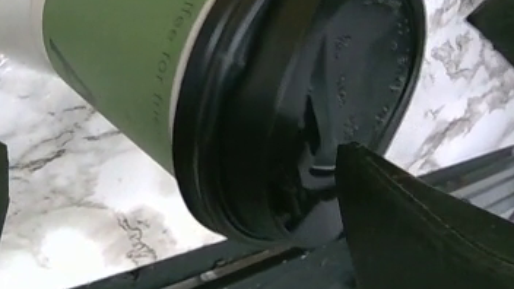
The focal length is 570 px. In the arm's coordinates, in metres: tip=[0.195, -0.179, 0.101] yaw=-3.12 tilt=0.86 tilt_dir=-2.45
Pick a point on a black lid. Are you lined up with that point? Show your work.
Black lid: at (304, 66)
Going straight down, the gripper lands at: (172, 153)
Error right in the image ≈ 0.016 m
Error up in the image ≈ 0.028 m
Image right, in the arm's axes = (cos(yaw), sin(yaw)) = (cos(-3.12), sin(-3.12)) = (-1.000, -0.022)
Image up, in the arm's axes = (-sin(yaw), cos(yaw)) = (0.022, -1.000)
Move = error right × image right + error up × image up = 0.016 × (-1.000, -0.022) + 0.028 × (0.022, -1.000) = (-0.015, -0.028) m
Goal = tip + move = (0.195, -0.179) + (-0.015, -0.028) = (0.180, -0.207) m
Length of the move = √((-0.015)² + (-0.028)²) = 0.032 m
Lined up (within 0.02 m)? 0.032 ≥ 0.02, so no
